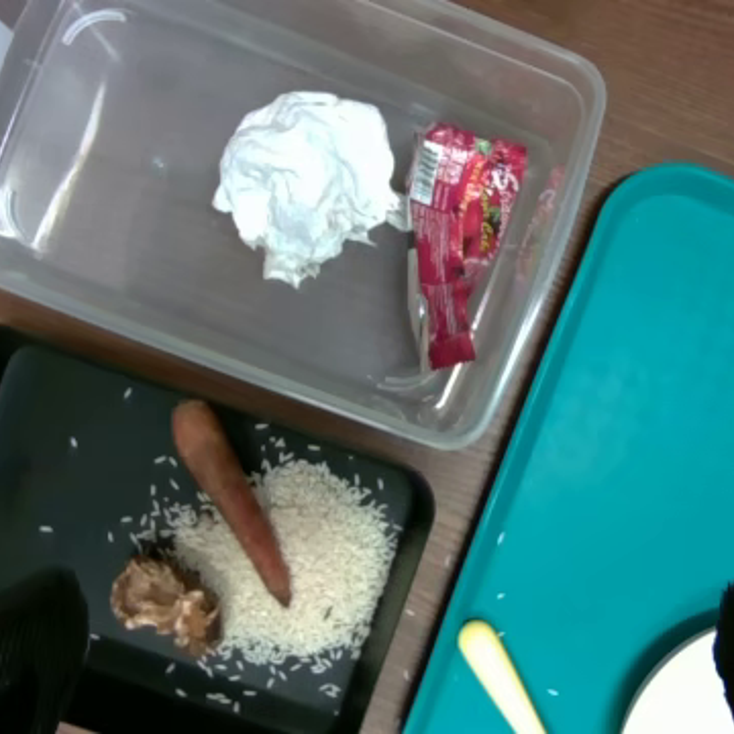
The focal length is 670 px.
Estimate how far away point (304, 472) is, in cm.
38.5
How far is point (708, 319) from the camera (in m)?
0.40
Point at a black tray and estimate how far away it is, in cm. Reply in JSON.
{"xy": [1, 480], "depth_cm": 38.1}
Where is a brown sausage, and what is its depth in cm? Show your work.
Location: (204, 449)
Edge pixels: (181, 405), (286, 606)
Size in pixels = √((286 - 181)² + (606 - 405)²) = 227 px
True size ≈ 12.6 cm
Distance from the camera = focal length · true size / size in pixels = 670 · 12.6 / 227 = 37.2 cm
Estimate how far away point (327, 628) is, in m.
0.38
